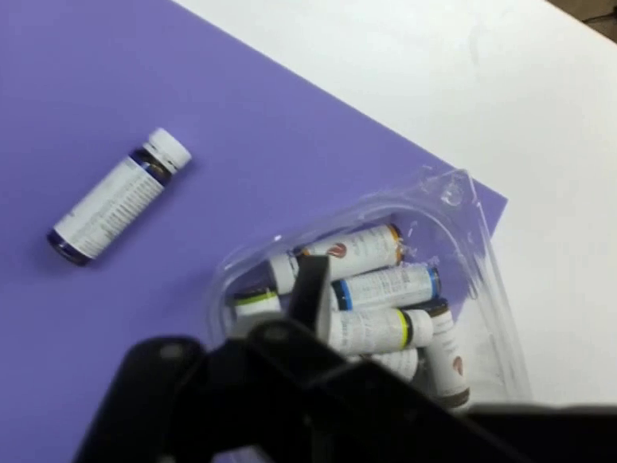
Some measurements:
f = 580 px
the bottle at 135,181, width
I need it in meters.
0.024
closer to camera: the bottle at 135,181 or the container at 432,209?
bottle
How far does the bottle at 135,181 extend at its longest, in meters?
0.078
